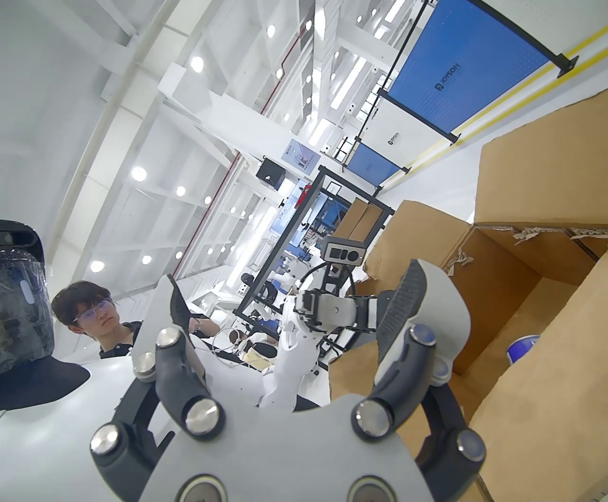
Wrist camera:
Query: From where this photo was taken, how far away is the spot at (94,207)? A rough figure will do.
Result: 137 inches.
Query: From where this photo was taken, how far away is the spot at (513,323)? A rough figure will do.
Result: 15 inches.
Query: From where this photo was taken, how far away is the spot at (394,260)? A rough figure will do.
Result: 18 inches.
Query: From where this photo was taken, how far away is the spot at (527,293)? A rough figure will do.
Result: 14 inches.
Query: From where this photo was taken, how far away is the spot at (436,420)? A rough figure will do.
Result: 3 inches.
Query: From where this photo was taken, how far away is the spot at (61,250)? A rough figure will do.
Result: 137 inches.
